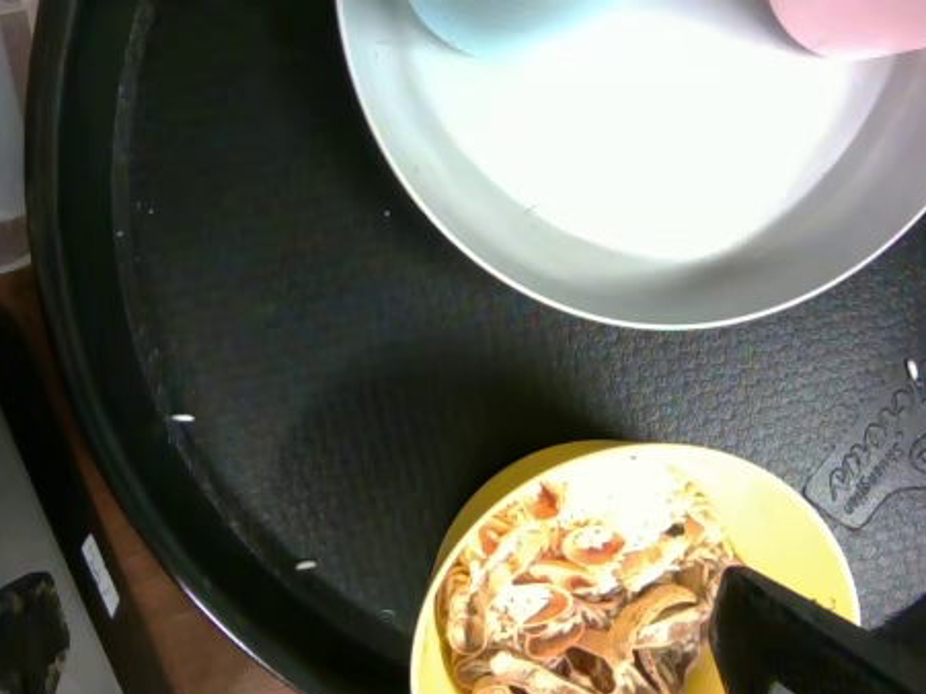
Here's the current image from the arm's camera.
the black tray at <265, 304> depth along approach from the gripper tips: 0.12 m
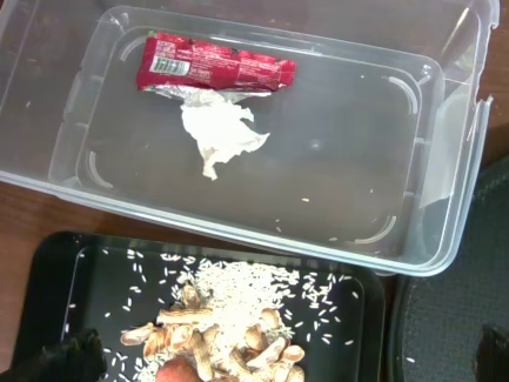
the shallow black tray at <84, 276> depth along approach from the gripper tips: 0.20 m
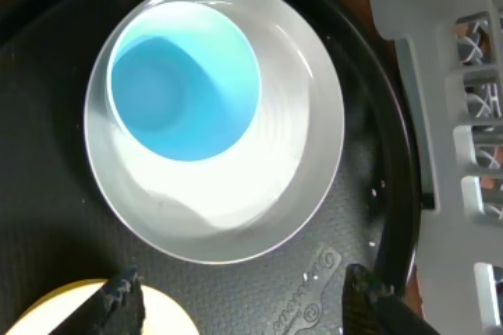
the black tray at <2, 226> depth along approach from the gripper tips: 0.14 m
